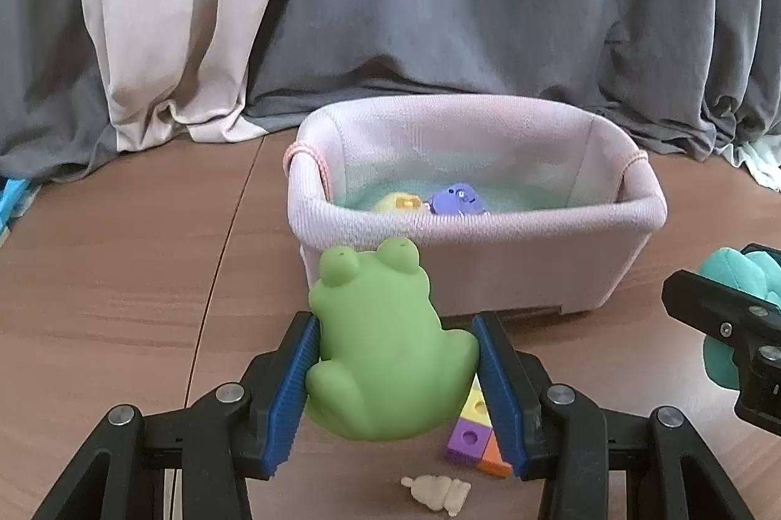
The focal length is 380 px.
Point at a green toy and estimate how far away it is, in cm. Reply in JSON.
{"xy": [391, 377], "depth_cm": 9.3}
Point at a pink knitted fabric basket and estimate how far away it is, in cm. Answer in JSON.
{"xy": [567, 256], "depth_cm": 19.5}
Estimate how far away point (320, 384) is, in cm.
9.3
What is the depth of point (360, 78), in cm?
49.7
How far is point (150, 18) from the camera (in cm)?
30.8
